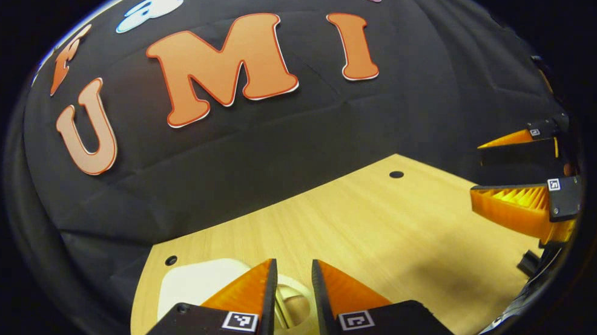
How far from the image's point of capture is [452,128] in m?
0.82

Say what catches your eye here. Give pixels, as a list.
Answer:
- case (195, 282)

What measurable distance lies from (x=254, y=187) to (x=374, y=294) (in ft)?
1.88

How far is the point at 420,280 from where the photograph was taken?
254 millimetres

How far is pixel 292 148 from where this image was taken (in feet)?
2.00

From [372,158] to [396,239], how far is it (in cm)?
43.7

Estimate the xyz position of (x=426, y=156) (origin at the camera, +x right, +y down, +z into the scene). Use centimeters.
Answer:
(68.4, -7.4, 86.3)

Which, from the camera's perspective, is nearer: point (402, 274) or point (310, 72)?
point (402, 274)

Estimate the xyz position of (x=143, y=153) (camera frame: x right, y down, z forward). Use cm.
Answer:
(-45.8, -5.4, 43.1)

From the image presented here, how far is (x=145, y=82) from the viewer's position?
0.35 m

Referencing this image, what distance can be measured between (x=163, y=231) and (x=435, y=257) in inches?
33.83

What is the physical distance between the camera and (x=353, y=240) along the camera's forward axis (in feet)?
1.39

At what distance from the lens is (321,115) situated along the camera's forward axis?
59.1 cm

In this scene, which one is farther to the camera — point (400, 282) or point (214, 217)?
point (214, 217)

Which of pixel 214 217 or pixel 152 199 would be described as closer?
pixel 152 199

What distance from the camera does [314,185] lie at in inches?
27.75

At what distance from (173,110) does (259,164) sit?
0.32 m

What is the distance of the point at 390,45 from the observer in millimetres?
534
